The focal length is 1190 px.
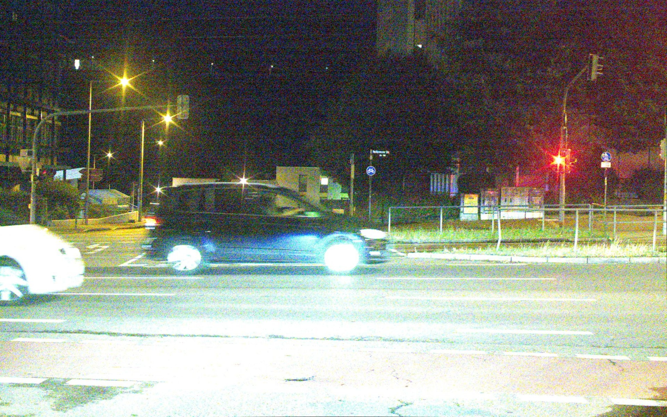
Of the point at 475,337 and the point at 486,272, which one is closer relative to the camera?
the point at 475,337

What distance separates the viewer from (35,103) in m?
70.9

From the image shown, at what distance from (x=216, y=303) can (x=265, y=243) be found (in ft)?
15.6

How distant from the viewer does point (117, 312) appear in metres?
14.9

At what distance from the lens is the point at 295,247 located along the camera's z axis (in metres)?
20.9

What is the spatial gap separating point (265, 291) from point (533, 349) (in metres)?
6.56

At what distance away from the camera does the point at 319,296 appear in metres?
17.2

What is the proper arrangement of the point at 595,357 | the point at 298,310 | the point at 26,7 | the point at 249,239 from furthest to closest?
the point at 26,7
the point at 249,239
the point at 298,310
the point at 595,357

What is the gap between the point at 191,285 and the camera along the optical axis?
19.1m

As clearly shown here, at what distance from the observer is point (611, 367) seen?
434 inches

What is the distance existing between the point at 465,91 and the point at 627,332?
40.4m

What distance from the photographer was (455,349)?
12044mm

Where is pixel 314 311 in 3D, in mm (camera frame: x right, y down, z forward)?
(-214, 1383, 15391)

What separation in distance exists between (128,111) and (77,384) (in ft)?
144

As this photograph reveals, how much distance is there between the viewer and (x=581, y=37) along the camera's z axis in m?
56.3

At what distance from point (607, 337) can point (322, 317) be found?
3505mm

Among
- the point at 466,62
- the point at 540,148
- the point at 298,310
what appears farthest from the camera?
the point at 466,62

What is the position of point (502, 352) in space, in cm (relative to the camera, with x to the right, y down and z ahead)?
(171, 147, 1187)

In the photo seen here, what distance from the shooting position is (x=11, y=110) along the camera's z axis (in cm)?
6736

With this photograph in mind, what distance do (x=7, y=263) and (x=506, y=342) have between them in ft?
22.3

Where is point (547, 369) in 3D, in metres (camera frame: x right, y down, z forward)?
(1.95, 1.48, 10.74)

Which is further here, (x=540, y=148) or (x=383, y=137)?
(x=383, y=137)

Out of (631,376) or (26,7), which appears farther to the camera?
(26,7)
